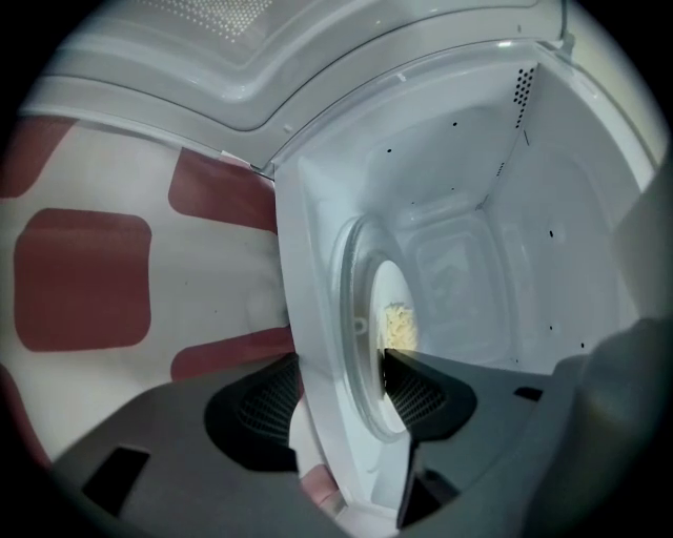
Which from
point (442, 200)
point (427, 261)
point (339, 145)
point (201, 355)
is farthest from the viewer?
point (427, 261)

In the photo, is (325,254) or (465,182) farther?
(465,182)

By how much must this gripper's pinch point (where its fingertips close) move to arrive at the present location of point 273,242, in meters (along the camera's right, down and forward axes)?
(-0.060, -0.079, 0.012)

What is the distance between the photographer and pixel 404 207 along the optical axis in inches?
9.09

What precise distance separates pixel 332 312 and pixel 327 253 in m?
0.036

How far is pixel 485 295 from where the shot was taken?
0.219 m

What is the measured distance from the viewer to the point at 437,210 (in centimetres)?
23.4

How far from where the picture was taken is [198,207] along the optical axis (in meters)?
0.077

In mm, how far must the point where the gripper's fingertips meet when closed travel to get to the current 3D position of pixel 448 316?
248

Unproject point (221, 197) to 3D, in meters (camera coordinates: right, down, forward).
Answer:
(-0.083, -0.054, 0.091)

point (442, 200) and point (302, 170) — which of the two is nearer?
point (302, 170)

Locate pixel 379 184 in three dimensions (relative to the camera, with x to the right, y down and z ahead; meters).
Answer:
(0.045, -0.100, 0.162)

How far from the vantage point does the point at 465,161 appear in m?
0.129

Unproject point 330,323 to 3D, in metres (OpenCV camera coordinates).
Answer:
(-0.004, 0.028, 0.086)

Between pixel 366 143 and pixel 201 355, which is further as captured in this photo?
pixel 366 143

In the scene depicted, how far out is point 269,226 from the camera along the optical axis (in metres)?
0.121

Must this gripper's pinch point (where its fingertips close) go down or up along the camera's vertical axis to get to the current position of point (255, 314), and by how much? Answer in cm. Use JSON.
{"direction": "up", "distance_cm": 2.6}

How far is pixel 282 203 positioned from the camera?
102 mm

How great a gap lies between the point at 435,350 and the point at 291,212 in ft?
1.100

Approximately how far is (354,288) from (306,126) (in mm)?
110

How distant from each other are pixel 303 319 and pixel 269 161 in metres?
0.115

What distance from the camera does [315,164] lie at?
4.00 inches

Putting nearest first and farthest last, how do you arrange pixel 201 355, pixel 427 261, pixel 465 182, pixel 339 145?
pixel 201 355 < pixel 339 145 < pixel 465 182 < pixel 427 261

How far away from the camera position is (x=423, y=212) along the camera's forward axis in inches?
9.58

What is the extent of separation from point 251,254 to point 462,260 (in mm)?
318

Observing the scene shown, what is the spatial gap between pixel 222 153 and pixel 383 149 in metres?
0.120

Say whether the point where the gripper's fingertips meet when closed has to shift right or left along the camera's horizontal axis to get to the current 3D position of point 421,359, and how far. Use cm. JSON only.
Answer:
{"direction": "right", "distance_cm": 3.3}
